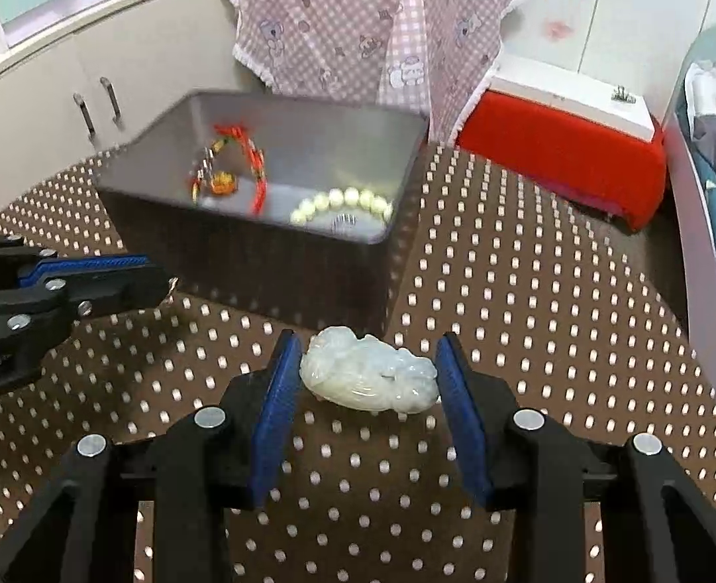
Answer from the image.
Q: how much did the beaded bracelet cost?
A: i can't tell its price from the photo.
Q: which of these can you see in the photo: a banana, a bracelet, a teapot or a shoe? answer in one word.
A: bracelet
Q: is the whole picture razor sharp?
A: no, it looks a bit soft and grainy, especially in the background.
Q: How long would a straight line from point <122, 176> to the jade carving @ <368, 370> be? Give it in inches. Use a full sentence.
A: In the real scene, point <122, 176> and the jade carving @ <368, 370> are separated by 6.0 inches, point to point.
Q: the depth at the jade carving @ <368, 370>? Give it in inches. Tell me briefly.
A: The jade carving @ <368, 370> is at a depth of 4.6 inches.
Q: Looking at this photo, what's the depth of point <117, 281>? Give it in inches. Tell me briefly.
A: Looking through the camera, point <117, 281> is about 5.2 inches away.
